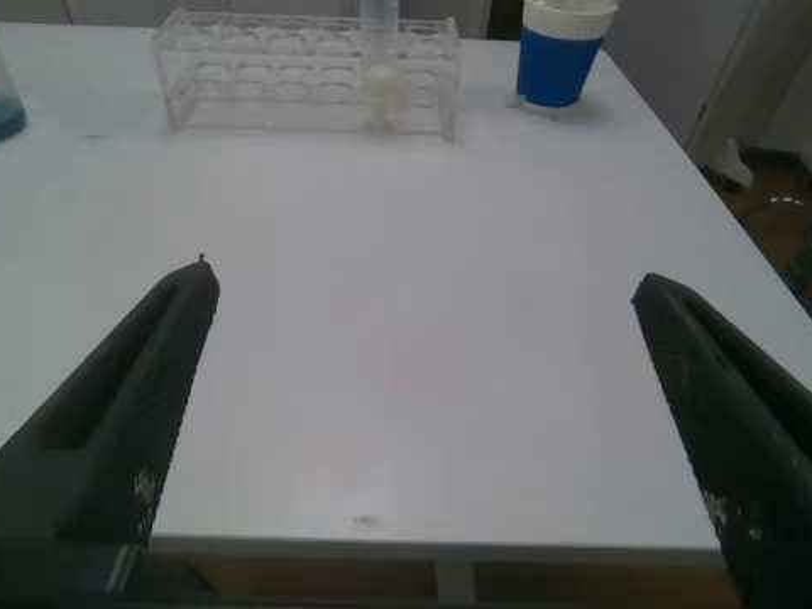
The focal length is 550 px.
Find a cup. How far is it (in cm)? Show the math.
Location: (565, 24)
Edge pixels: (522, 50), (594, 56)
Apparent span = √((594 − 522)² + (56 − 50)²) = 72 px
True span ≈ 6.2 cm
Distance from the camera = focal length × true span / apparent span = 550 × 6.2 / 72 = 47.4 cm
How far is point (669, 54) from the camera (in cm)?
143.6
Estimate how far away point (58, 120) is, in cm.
46.9
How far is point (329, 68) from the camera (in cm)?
45.7
